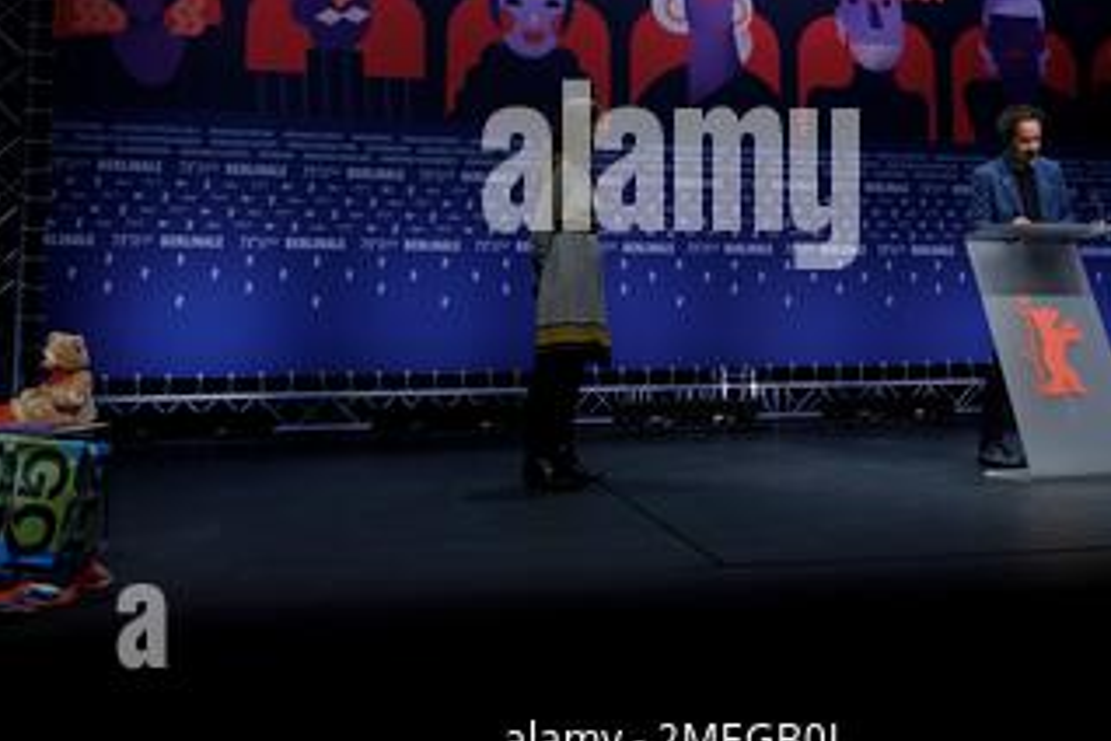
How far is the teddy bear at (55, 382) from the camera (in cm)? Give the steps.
Opposite edges: (53, 331), (53, 426)
Real size ≈ 29.1 cm
Size in pixels = 426 − 331 = 95 px
Focal length ≈ 1100 px
Distance from the camera = focal length × real size ÷ size in pixels = 1100 × 29.1 ÷ 95 = 336.9 cm
